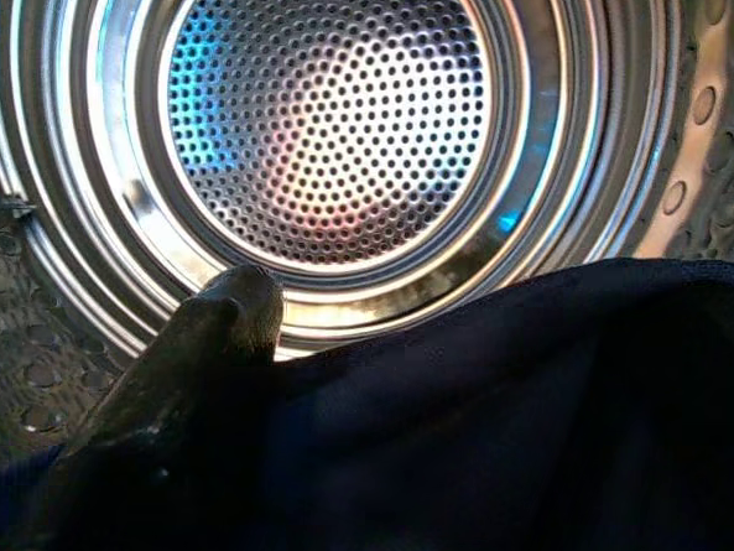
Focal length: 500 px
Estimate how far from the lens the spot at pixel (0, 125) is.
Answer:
It's roughly 0.406 meters from the lens.
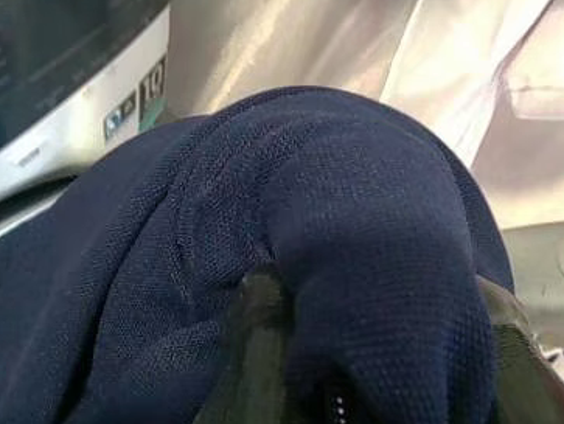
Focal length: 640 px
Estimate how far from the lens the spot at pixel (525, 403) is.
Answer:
It's roughly 0.058 meters from the lens.
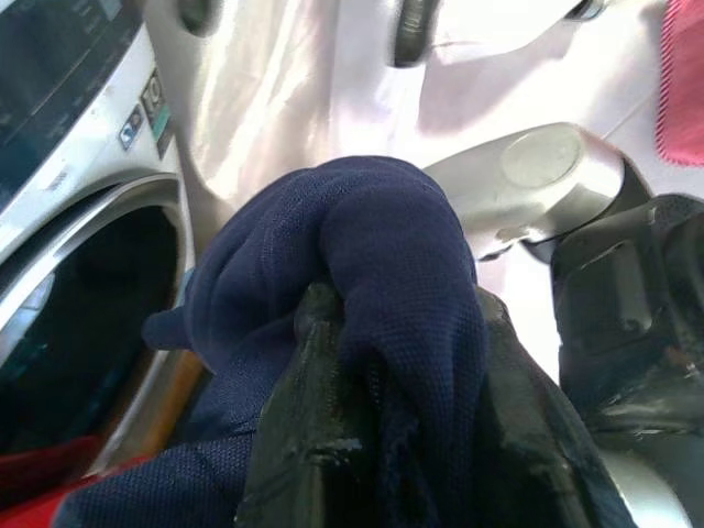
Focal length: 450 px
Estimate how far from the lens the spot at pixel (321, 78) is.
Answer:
It's roughly 0.446 meters from the lens.
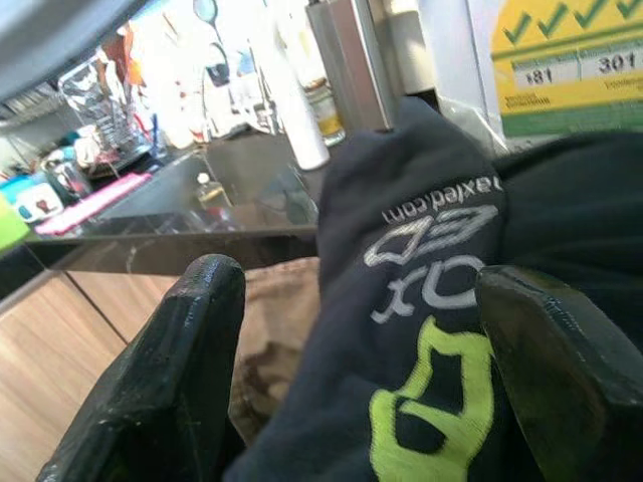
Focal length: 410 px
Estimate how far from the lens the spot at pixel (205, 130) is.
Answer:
It's roughly 1.123 meters from the lens.
